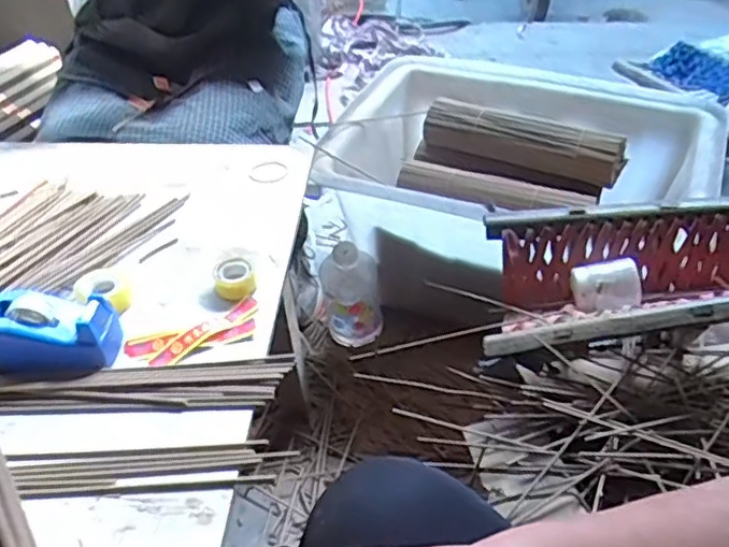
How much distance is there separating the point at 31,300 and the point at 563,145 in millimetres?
825

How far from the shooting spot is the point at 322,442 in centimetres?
100.6

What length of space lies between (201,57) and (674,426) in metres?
0.82

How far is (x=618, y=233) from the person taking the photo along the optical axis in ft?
2.58

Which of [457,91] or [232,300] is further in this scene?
[457,91]

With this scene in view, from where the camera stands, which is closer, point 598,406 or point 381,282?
point 598,406

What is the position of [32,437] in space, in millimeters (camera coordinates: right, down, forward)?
(-258, 128, 518)

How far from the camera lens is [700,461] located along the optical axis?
0.68 metres

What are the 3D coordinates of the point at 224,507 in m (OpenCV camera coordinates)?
(-0.097, 0.162, 0.461)

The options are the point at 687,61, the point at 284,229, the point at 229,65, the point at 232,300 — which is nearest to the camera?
the point at 232,300

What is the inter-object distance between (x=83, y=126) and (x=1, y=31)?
1.35 metres

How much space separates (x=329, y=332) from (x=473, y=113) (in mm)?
438

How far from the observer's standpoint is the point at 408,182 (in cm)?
112.3

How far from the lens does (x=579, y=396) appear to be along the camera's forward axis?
0.72 meters

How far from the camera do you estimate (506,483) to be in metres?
0.71

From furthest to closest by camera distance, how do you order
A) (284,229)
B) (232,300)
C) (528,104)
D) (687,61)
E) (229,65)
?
(687,61) > (528,104) > (229,65) > (284,229) > (232,300)

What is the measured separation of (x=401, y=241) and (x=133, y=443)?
59.4cm

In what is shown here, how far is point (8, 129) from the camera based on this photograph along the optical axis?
3.849 feet

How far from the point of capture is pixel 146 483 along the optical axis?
47.7 centimetres

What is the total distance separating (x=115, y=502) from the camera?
0.47 m

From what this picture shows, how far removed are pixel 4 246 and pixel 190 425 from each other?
31.2 centimetres

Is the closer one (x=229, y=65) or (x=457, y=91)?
(x=229, y=65)

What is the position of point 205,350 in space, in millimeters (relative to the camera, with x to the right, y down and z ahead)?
(-136, 66, 574)
